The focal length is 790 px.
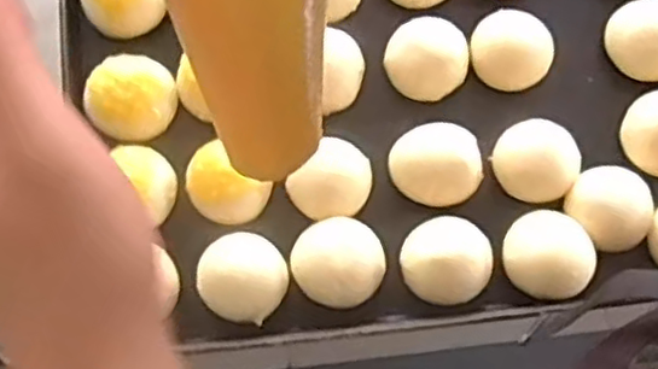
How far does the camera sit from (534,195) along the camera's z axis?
71.9 cm

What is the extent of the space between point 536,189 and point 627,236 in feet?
0.286

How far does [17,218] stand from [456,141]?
542mm

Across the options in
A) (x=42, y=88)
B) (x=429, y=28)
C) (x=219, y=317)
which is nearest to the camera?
(x=42, y=88)

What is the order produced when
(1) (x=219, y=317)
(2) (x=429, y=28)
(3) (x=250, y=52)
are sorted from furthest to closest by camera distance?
(2) (x=429, y=28) → (1) (x=219, y=317) → (3) (x=250, y=52)

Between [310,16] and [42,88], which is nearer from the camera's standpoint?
[42,88]

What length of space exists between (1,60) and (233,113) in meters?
0.106

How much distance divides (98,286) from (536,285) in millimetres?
516

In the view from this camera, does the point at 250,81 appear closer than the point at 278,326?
Yes

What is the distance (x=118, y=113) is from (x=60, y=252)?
1.594ft

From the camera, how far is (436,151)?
2.339ft

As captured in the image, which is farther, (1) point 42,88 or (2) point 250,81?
(2) point 250,81

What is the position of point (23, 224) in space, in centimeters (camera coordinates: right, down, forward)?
(-8.4, 1.1, 21.5)

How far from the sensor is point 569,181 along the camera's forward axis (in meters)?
0.715

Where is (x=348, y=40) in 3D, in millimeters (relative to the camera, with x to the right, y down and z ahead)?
(17, -131, 731)

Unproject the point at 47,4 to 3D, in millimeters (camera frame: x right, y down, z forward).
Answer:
(-276, -177, 783)

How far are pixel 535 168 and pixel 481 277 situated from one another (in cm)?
11.7

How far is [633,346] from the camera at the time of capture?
1.373ft

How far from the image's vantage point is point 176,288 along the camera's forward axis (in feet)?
2.183

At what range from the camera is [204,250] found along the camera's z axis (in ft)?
2.218

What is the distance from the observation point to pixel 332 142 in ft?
2.287

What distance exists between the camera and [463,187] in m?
0.714

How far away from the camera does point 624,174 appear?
709 mm
